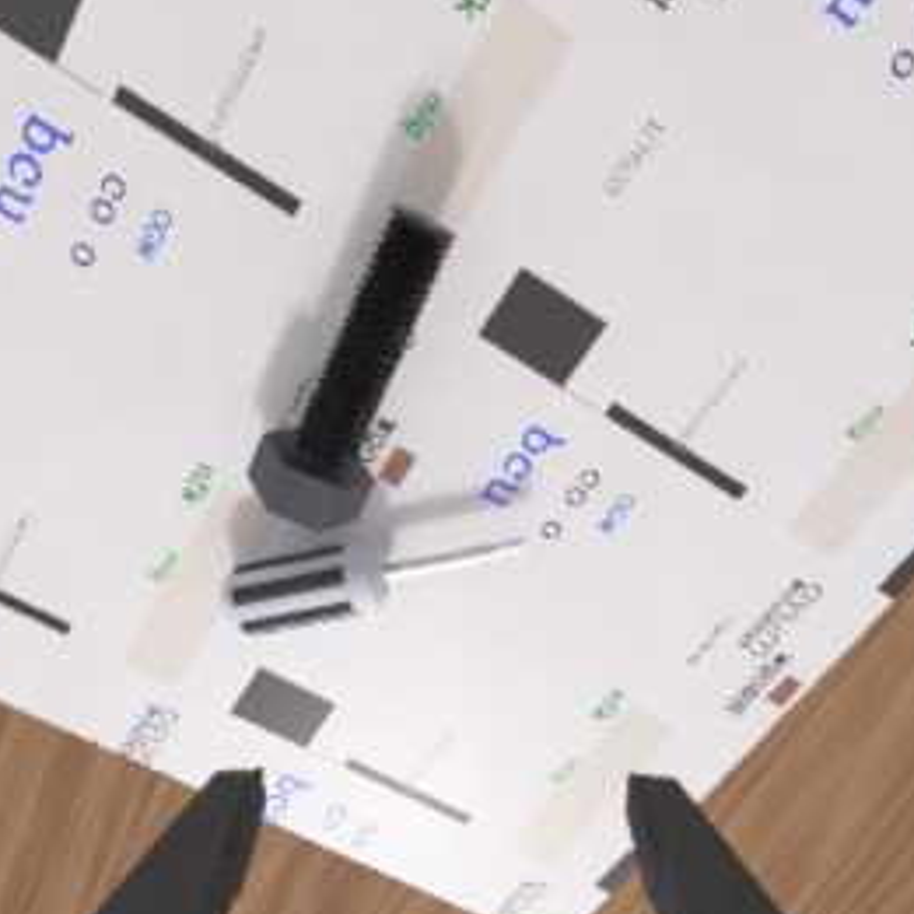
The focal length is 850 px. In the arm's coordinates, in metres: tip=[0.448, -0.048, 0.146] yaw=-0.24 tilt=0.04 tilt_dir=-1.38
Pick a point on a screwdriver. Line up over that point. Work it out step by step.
Screwdriver: at (330, 583)
Where the gripper would land: (444, 483)
Offset right in the picture ≈ -0.035 m
Offset up in the picture ≈ -0.025 m
Picture right, in the arm's axes = (cos(yaw), sin(yaw)) = (cos(-0.24), sin(-0.24)) = (0.971, -0.238)
Picture up, in the arm's axes = (-sin(yaw), cos(yaw)) = (0.238, 0.971)
Move = offset right × picture right + offset up × picture up = -0.035 × (0.971, -0.238) + (-0.025) × (0.238, 0.971) = (-0.040, -0.016) m
New position = tip + move = (0.448, -0.048) + (-0.040, -0.016) = (0.408, -0.064) m
Distance to move = √((-0.040)² + (-0.016)²) = 0.043 m
Already lined up (within 0.02 m)? 0.043 ≥ 0.02, so no
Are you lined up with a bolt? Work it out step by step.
Bolt: at (355, 383)
Where the gripper would land: (444, 483)
Offset right in the picture ≈ -0.026 m
Offset up in the picture ≈ 0.039 m
Picture right, in the arm's axes = (cos(yaw), sin(yaw)) = (cos(-0.24), sin(-0.24)) = (0.971, -0.238)
Picture up, in the arm's axes = (-sin(yaw), cos(yaw)) = (0.238, 0.971)
Move = offset right × picture right + offset up × picture up = -0.026 × (0.971, -0.238) + 0.039 × (0.238, 0.971) = (-0.016, 0.044) m
New position = tip + move = (0.448, -0.048) + (-0.016, 0.044) = (0.432, -0.004) m
Distance to move = √((-0.016)² + 0.044²) = 0.047 m
Lined up (within 0.02 m)? 0.047 ≥ 0.02, so no
